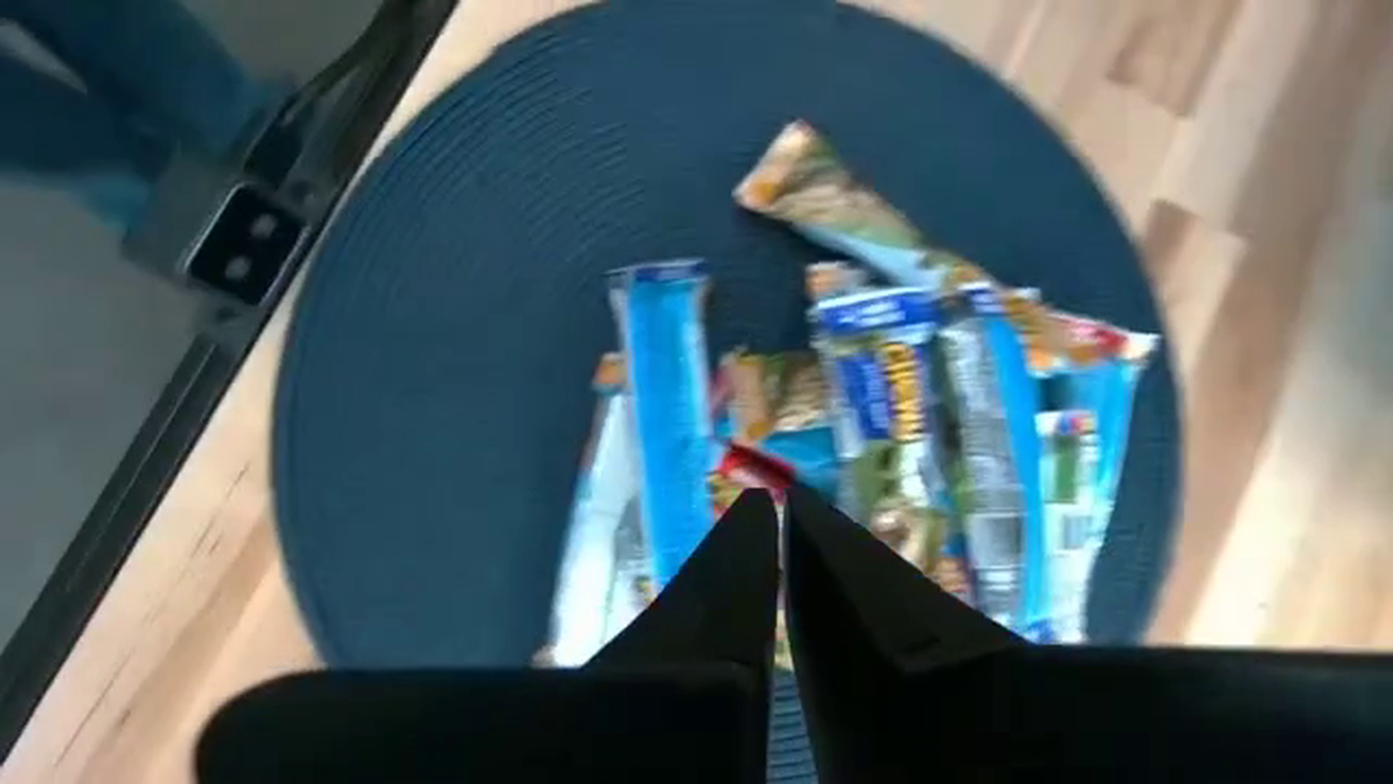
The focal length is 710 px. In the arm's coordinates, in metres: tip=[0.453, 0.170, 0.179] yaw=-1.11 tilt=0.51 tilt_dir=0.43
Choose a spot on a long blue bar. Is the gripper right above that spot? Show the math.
Long blue bar: at (660, 414)
Spot straight below the gripper: (724, 507)
Offset right in the picture ≈ -0.025 m
Offset up in the picture ≈ 0.035 m
Picture right, in the arm's axes = (cos(yaw), sin(yaw)) = (cos(-1.11), sin(-1.11)) = (0.445, -0.896)
Picture up, in the arm's axes = (-sin(yaw), cos(yaw)) = (0.896, 0.445)
Move = offset right × picture right + offset up × picture up = -0.025 × (0.445, -0.896) + 0.035 × (0.896, 0.445) = (0.020, 0.038) m
Goal = tip + move = (0.453, 0.170) + (0.020, 0.038) = (0.473, 0.208) m
Length of the move = √(0.020² + 0.038²) = 0.043 m
Lined up (within 0.02 m)? 0.043 ≥ 0.02, so no
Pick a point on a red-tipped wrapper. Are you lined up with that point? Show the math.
Red-tipped wrapper: at (749, 467)
Spot straight below the gripper: (724, 507)
Offset right in the picture ≈ 0.008 m
Offset up in the picture ≈ 0.015 m
Picture right, in the arm's axes = (cos(yaw), sin(yaw)) = (cos(-1.11), sin(-1.11)) = (0.445, -0.896)
Picture up, in the arm's axes = (-sin(yaw), cos(yaw)) = (0.896, 0.445)
Move = offset right × picture right + offset up × picture up = 0.008 × (0.445, -0.896) + 0.015 × (0.896, 0.445) = (0.017, 0.000) m
Goal = tip + move = (0.453, 0.170) + (0.017, 0.000) = (0.470, 0.170) m
Length of the move = √(0.017² + 0.000²) = 0.017 m
Lined up (within 0.02 m)? 0.017 < 0.02, so yes
